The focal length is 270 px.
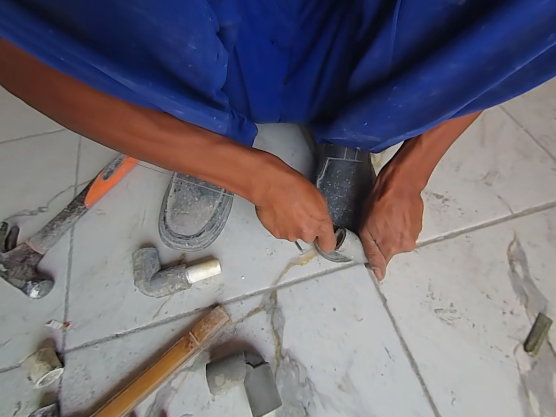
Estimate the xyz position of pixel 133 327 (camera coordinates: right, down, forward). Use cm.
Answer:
(-18.5, 15.2, 34.5)

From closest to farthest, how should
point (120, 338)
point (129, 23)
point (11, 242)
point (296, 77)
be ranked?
1. point (129, 23)
2. point (296, 77)
3. point (120, 338)
4. point (11, 242)

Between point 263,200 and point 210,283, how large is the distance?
15.7 cm

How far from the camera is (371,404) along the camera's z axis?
302mm

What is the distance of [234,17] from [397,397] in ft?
1.32

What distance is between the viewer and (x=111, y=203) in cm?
43.4

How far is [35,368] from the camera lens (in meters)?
0.30

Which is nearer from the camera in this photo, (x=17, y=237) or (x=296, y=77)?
(x=296, y=77)

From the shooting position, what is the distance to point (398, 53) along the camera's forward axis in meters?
0.18

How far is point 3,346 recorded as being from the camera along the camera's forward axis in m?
0.33

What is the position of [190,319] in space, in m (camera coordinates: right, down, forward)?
(-0.112, 0.143, 0.348)

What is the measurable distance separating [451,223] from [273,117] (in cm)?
31.4

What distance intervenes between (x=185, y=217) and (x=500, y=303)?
17.10 inches

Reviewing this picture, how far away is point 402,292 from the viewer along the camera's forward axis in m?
0.37

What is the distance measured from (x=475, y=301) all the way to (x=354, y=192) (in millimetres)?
212

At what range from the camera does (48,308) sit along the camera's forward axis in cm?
35.6

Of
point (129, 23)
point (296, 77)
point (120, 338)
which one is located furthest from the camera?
point (120, 338)

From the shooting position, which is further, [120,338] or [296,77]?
[120,338]

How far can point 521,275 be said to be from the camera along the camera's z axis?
37.4 centimetres

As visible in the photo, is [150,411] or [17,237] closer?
[150,411]

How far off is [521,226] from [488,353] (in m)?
0.21

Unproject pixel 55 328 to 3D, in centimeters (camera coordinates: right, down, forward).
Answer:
(-28.3, 15.3, 34.4)

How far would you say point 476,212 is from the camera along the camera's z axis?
1.387 feet
